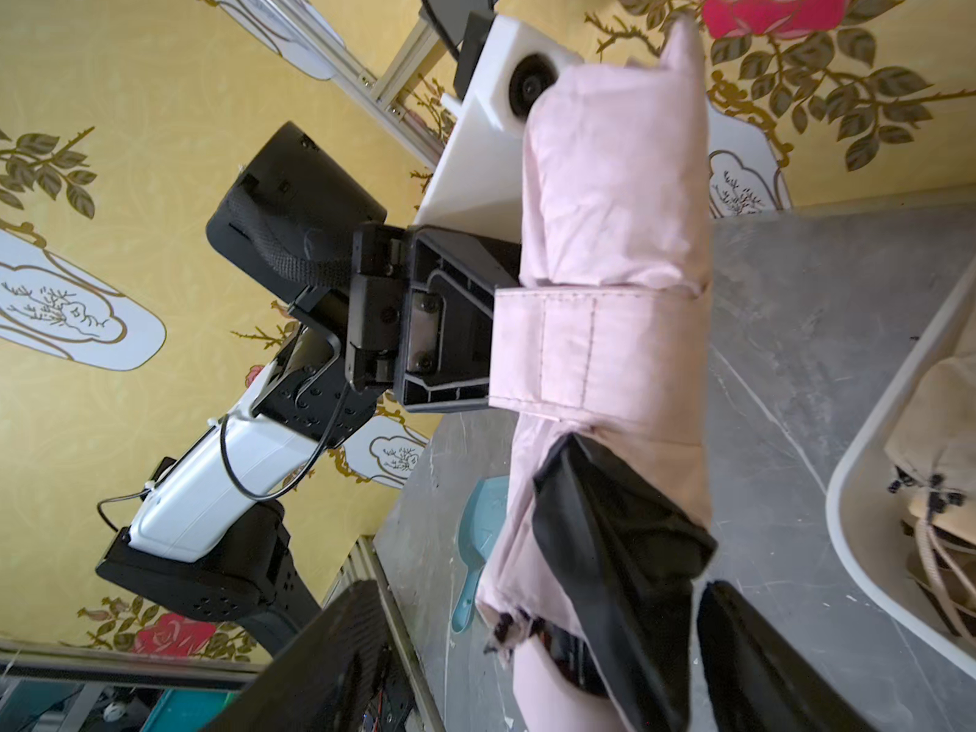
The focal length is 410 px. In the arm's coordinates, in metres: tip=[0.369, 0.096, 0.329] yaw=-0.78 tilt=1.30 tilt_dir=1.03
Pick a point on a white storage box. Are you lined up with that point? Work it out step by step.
White storage box: at (866, 512)
Where the gripper would land if lowered vertically: (534, 603)
Error right in the picture ≈ 0.065 m
Error up in the picture ≈ 0.077 m
Picture right, in the arm's axes = (cos(yaw), sin(yaw)) = (cos(-0.78), sin(-0.78)) = (0.711, -0.703)
Picture up, in the arm's axes = (-sin(yaw), cos(yaw)) = (0.703, 0.711)
Move = error right × picture right + error up × picture up = 0.065 × (0.711, -0.703) + 0.077 × (0.703, 0.711) = (0.100, 0.009) m
New position = tip + move = (0.369, 0.096) + (0.100, 0.009) = (0.469, 0.105) m
Length of the move = √(0.100² + 0.009²) = 0.100 m
Lined up (within 0.02 m)? 0.100 ≥ 0.02, so no
